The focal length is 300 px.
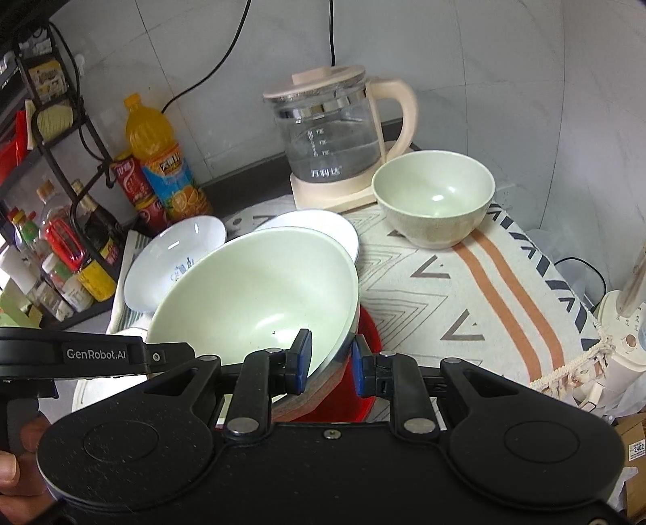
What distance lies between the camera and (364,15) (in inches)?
15.57

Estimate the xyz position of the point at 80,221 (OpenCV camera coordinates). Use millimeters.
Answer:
(-403, -72, 353)

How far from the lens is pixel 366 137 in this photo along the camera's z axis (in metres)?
0.384

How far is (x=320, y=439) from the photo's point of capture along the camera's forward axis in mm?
54

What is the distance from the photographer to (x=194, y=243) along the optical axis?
0.468 m

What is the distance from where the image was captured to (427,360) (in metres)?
0.264

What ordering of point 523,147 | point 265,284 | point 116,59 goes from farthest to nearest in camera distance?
point 523,147
point 116,59
point 265,284

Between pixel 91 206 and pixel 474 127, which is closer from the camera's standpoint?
pixel 91 206

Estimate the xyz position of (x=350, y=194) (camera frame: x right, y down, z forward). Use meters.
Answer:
(0.026, -0.105, 0.427)

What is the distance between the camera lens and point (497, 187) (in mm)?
741

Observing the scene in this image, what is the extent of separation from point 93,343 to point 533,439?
0.145 m

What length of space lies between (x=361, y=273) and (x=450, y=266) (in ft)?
0.342

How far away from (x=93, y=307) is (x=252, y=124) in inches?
17.92

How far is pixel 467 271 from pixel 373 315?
11.9cm

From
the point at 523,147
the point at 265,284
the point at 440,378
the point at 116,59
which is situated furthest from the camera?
the point at 523,147

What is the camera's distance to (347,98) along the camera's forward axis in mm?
340

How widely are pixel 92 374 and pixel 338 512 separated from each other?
10.8 cm

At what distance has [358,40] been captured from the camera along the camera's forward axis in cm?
42.9

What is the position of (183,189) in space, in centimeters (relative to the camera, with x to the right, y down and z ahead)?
(-25.5, -13.3, 46.3)

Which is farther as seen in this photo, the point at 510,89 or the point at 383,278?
the point at 510,89

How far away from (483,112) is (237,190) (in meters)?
0.585

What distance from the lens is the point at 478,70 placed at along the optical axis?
0.502 metres

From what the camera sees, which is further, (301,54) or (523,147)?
(523,147)
